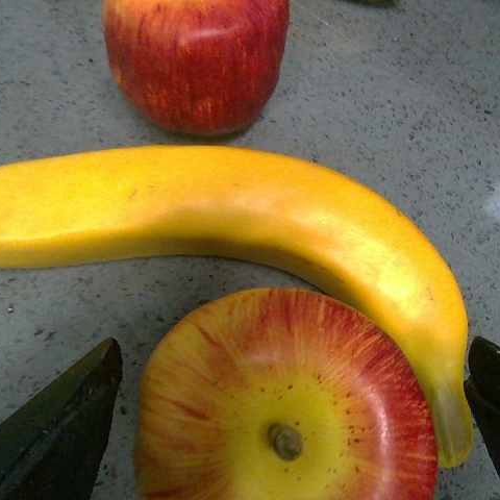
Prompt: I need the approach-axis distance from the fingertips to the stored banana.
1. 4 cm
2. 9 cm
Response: 1.

